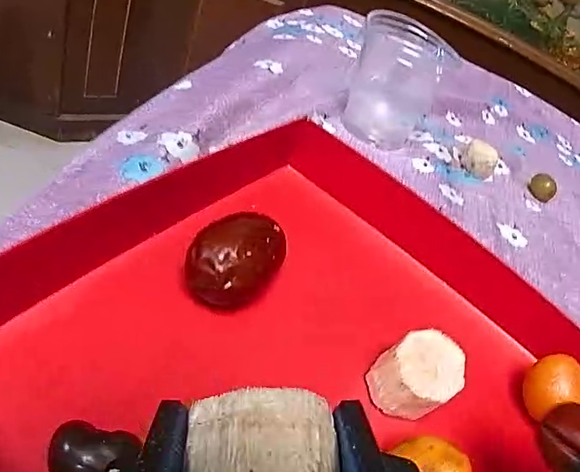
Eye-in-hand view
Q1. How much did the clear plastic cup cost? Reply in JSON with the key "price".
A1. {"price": "can't tell from the photo"}

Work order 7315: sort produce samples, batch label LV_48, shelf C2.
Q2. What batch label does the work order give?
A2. The batch label is LV_48.

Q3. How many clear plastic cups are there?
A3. There is one clear plastic cup.

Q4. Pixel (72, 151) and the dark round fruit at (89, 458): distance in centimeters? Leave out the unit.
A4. 150.2

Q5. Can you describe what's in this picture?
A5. A gripper holds a pale object over a red tray with a shiny brown oval item, a pale cut piece and some orange and dark items, on a purple flowered cloth with a clear cup and two small round things beyond the tray.

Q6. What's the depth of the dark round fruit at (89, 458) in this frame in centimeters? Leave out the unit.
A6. 11.8

